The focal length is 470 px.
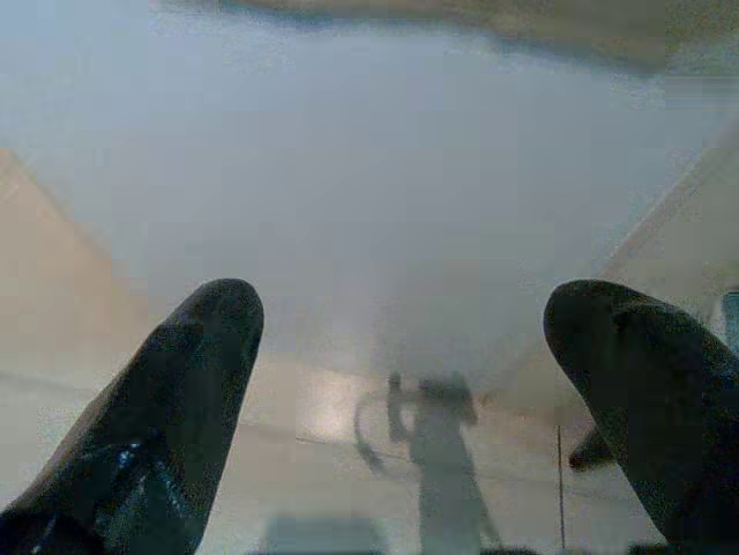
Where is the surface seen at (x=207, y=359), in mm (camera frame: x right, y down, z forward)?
(-26, 14, 74)

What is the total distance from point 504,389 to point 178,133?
20.87 inches

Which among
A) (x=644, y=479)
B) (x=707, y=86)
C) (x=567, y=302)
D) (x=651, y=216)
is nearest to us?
(x=644, y=479)

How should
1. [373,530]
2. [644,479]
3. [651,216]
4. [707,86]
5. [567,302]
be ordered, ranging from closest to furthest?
[644,479] → [567,302] → [707,86] → [651,216] → [373,530]

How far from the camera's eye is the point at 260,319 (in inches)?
4.09

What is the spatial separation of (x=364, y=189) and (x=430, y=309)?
0.627ft

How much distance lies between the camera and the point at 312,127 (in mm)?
316

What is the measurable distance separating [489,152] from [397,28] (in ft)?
0.33

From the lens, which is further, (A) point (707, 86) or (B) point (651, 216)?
(B) point (651, 216)

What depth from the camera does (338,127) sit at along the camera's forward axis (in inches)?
12.24

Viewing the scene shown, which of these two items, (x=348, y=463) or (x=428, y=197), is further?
(x=348, y=463)

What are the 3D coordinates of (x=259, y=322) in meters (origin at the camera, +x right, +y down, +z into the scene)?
(-0.025, 0.011, 0.104)

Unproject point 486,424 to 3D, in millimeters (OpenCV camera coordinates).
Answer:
(178, 236, 724)

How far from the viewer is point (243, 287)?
98mm

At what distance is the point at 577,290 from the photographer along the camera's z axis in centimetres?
9.5

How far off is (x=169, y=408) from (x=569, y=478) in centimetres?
76.4

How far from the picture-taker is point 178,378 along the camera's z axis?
6.6cm

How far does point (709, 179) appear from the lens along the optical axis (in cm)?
28.5

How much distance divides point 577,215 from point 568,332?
267 mm

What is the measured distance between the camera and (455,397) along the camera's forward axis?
0.74 m

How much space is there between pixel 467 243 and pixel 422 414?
16.34 inches

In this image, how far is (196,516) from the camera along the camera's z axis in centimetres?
7.0

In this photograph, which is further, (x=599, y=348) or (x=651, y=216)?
(x=651, y=216)
